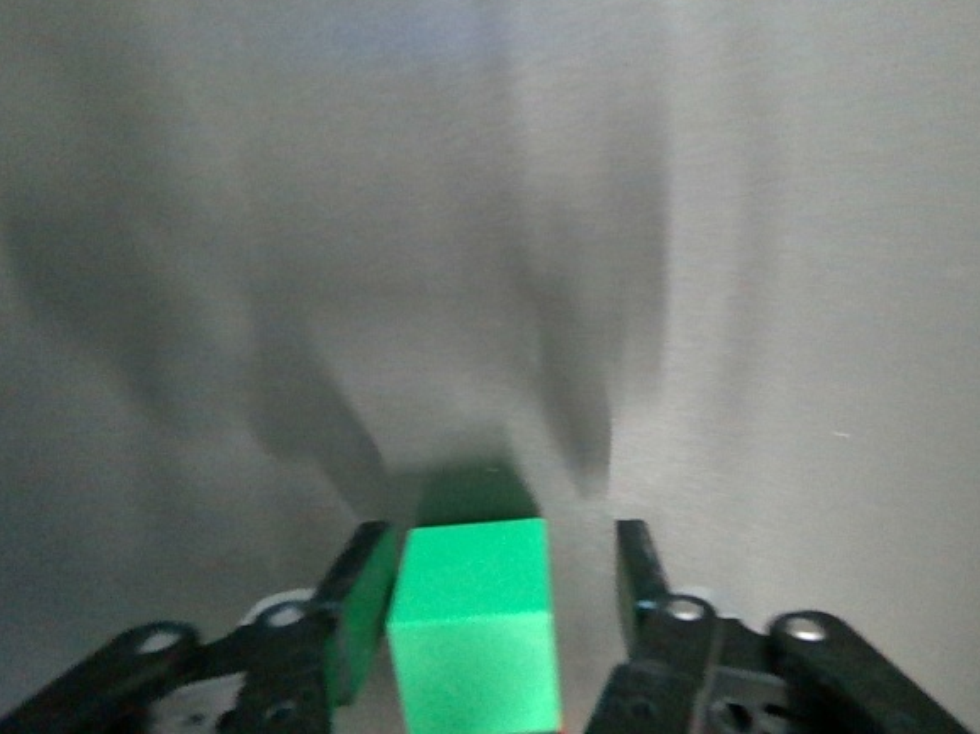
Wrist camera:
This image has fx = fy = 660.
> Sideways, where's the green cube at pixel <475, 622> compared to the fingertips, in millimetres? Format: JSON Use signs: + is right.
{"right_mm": -4}
